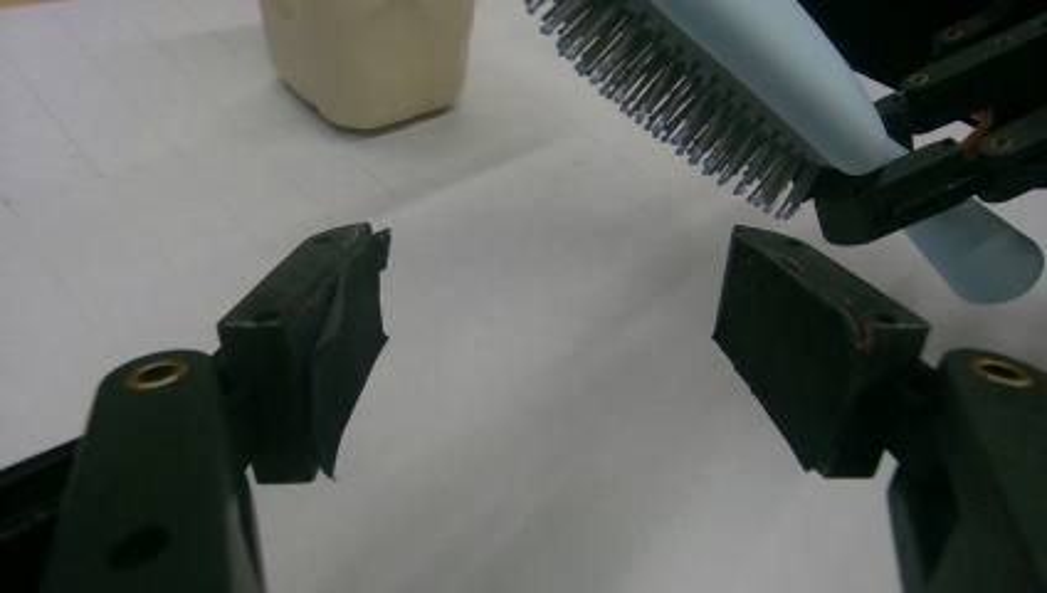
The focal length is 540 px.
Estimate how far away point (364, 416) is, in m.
0.17
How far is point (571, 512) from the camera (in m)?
0.16
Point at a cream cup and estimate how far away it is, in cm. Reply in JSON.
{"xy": [369, 55], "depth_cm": 22.7}
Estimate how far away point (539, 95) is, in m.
0.32
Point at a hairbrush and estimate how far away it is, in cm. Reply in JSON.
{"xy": [744, 85], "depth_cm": 13.1}
